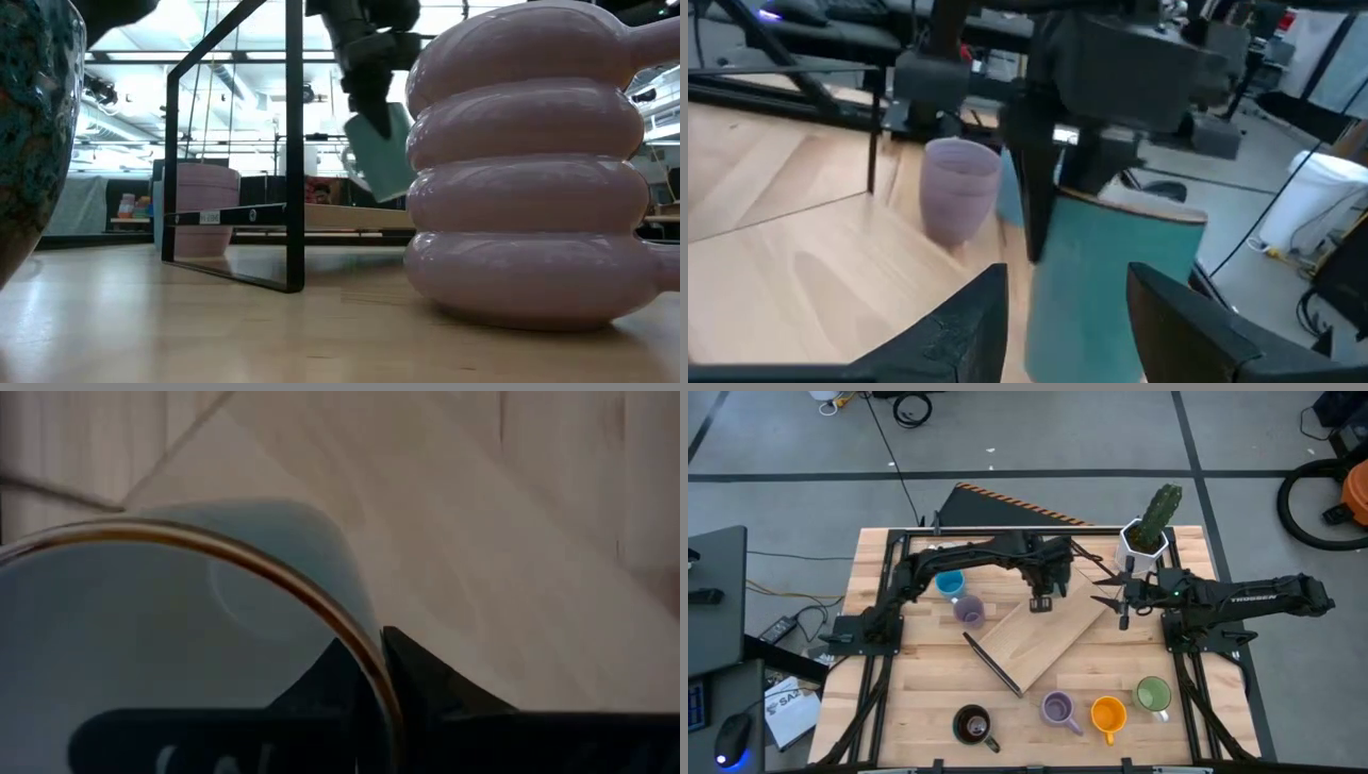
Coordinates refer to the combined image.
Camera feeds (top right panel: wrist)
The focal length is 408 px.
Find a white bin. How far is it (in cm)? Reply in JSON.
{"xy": [1329, 194], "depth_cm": 234.1}
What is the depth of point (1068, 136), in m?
0.215
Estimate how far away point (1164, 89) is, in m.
0.175
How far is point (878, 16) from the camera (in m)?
0.985
